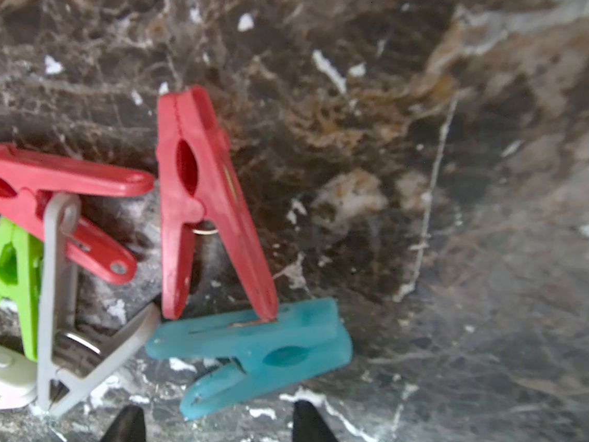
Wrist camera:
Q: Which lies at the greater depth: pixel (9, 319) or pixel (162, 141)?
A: pixel (9, 319)
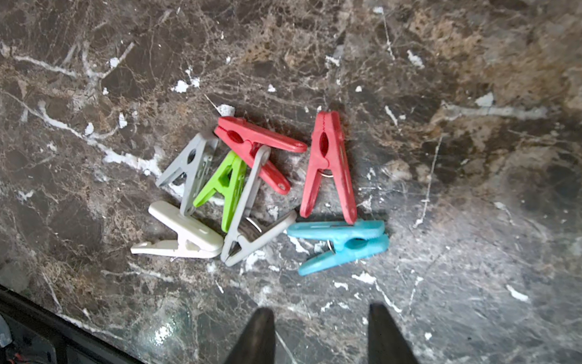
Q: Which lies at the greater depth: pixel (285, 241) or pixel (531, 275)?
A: pixel (285, 241)
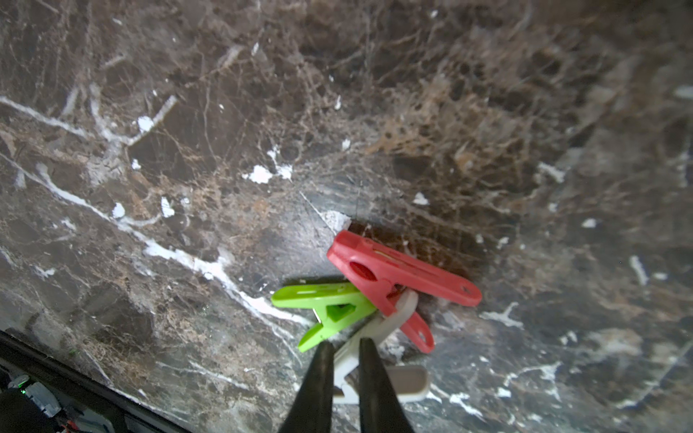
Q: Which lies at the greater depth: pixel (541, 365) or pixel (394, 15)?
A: pixel (541, 365)
